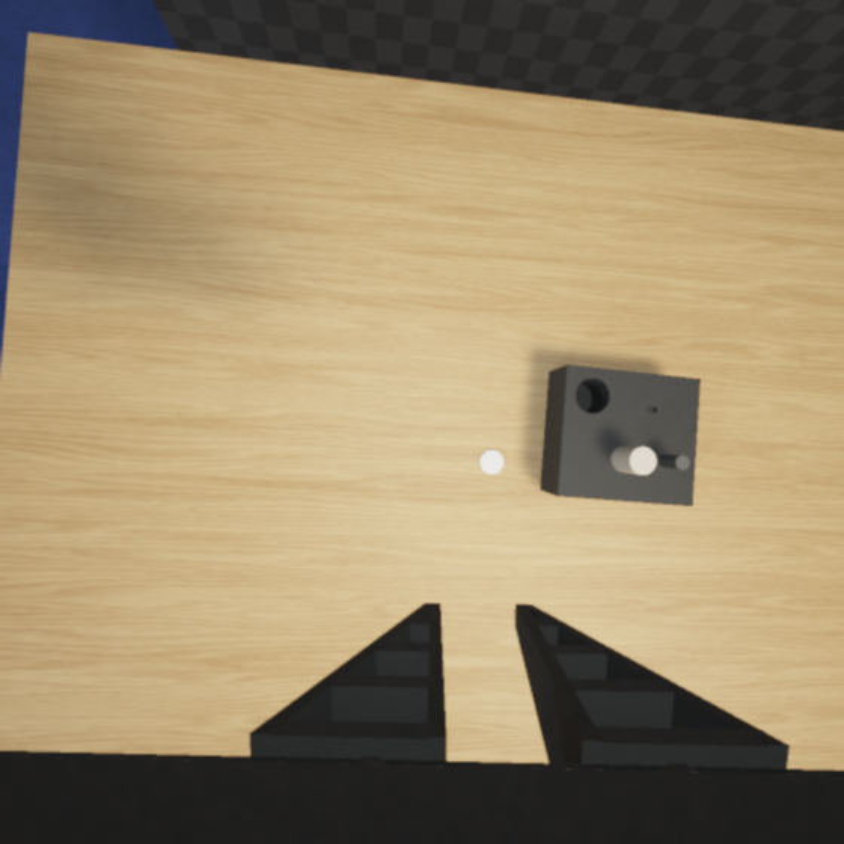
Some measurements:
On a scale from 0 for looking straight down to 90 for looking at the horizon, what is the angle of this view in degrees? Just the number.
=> 6
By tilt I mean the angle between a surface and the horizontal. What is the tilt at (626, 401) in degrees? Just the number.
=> 0
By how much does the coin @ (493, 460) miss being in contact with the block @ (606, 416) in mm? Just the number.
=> 32
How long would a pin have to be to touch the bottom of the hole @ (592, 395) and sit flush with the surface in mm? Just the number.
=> 27
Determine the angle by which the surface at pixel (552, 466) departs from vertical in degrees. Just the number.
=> 1
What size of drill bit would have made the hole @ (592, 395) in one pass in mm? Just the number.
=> 27
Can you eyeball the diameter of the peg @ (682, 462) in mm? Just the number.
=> 10
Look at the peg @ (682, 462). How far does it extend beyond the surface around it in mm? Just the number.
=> 19
